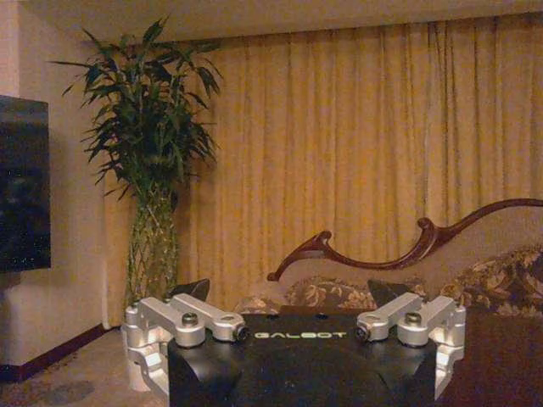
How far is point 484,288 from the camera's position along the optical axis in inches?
61.62

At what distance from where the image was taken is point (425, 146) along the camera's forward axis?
235.8cm

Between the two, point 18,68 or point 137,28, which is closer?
point 18,68

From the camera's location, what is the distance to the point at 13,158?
175.0 cm

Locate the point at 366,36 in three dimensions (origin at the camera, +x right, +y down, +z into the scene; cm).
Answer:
(69.0, -125.8, 243.3)

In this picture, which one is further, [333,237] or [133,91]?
[333,237]

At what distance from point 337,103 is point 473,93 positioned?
3.092 feet

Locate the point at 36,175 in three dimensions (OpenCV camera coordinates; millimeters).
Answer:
(-1315, -183, 1836)

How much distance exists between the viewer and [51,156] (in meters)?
2.230

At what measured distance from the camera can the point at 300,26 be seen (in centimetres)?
239.7

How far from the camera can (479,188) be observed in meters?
2.311

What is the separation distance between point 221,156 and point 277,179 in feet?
1.555

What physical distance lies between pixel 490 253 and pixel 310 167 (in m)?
1.278

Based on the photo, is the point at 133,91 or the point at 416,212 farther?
the point at 416,212

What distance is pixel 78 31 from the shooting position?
7.733ft

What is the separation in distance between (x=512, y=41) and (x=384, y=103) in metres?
0.942

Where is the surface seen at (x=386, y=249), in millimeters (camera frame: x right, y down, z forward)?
(832, 305, 2442)

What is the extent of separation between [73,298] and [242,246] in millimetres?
1280

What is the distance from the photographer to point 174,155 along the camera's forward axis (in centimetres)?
191.6

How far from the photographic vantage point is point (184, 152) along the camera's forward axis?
6.943 ft

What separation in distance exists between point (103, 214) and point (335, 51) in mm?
2229
